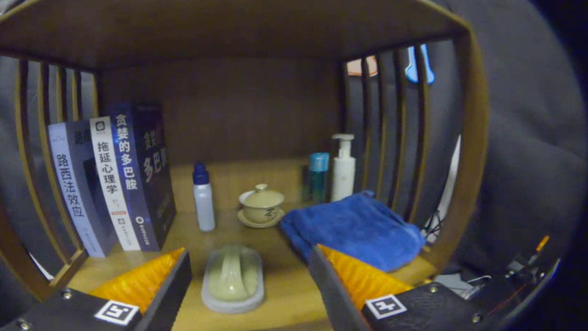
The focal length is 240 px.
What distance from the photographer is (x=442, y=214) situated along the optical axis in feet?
3.332

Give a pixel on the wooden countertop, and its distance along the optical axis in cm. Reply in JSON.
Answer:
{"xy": [292, 302], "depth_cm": 23.7}

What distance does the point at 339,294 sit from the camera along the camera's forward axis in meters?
0.093

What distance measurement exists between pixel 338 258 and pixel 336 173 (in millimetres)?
352

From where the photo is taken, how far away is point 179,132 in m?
0.427

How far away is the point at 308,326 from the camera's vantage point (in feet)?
0.652

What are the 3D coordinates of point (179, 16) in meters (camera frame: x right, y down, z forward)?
(-0.116, -0.190, 0.187)

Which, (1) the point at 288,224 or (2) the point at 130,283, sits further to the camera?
(1) the point at 288,224

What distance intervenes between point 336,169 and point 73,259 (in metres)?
0.509

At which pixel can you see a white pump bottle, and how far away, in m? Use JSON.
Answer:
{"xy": [342, 169], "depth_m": 0.467}

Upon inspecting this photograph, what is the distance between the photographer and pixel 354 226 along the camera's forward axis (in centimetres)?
33.3

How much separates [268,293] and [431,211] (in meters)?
0.905

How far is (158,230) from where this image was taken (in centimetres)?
32.3

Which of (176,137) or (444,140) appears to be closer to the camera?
(176,137)

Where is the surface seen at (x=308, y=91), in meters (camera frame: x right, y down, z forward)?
(0.036, -0.186, 0.498)

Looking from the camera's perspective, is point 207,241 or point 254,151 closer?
point 207,241

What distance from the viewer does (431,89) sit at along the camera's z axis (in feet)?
2.260

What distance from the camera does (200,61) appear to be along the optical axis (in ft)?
1.326

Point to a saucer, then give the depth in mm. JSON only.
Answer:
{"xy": [266, 224], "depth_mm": 405}

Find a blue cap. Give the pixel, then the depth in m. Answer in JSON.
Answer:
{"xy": [200, 176], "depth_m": 0.370}

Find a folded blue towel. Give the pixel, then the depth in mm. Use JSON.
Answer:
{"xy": [352, 228], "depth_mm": 325}

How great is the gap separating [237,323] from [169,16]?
393mm
